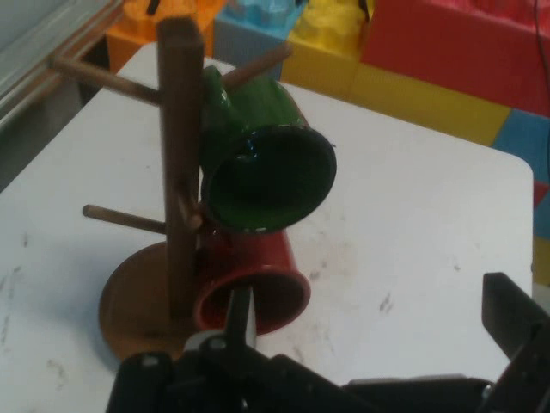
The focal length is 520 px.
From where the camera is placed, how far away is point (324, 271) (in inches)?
23.46

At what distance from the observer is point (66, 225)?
59.0cm

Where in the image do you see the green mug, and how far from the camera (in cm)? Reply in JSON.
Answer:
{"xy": [267, 176], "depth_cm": 39.2}

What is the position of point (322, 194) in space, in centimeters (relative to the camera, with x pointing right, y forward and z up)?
(3.2, 35.6, 0.8)

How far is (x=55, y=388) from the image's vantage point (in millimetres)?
475

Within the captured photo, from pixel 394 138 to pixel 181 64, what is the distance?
1.714ft

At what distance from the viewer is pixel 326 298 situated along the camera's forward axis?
22.57 inches

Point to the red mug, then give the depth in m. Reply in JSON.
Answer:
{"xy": [259, 288], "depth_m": 0.502}

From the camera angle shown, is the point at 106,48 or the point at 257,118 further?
the point at 106,48

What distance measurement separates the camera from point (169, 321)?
0.511 meters

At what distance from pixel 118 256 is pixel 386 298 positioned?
0.301 metres

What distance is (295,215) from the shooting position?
1.203ft

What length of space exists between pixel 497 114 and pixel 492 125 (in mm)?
25

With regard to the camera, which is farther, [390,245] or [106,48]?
[106,48]

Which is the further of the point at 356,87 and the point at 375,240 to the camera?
the point at 356,87

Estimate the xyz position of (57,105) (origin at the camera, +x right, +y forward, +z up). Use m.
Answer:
(-0.446, 1.071, 0.205)

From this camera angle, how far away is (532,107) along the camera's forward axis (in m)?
0.996

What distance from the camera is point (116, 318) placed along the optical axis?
1.654ft

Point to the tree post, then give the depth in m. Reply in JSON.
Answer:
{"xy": [181, 172], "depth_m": 0.349}

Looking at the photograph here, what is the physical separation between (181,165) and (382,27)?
741 mm
